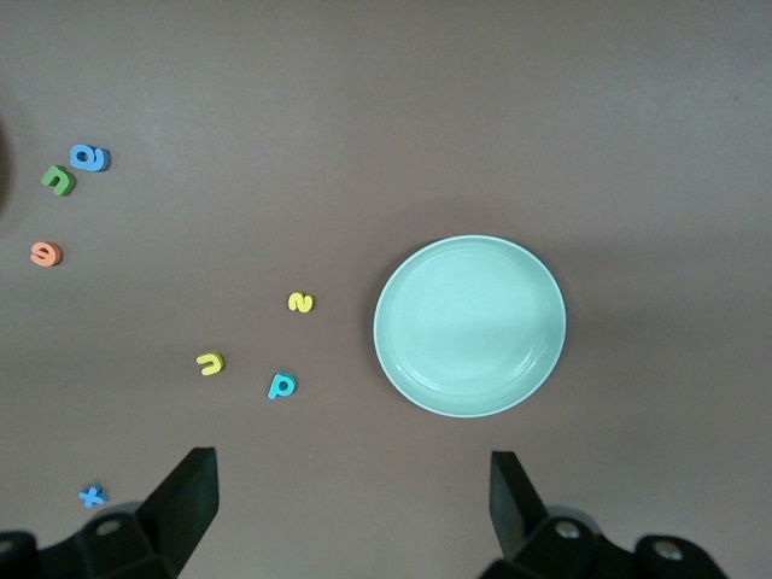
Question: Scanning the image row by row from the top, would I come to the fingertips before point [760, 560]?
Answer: Yes.

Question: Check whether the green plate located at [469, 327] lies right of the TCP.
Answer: Yes.

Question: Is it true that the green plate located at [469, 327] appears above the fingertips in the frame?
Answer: Yes.

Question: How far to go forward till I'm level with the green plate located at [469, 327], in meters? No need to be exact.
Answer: 0.34 m.

